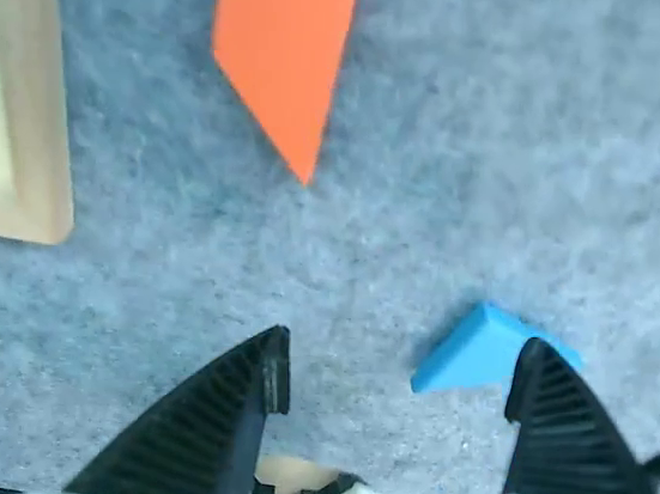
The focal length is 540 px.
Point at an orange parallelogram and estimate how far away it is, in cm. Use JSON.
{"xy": [284, 5], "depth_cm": 10.1}
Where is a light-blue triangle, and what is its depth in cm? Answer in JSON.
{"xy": [479, 352], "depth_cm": 14.9}
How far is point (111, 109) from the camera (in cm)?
12.5
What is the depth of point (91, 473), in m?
0.08
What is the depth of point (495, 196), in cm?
13.0
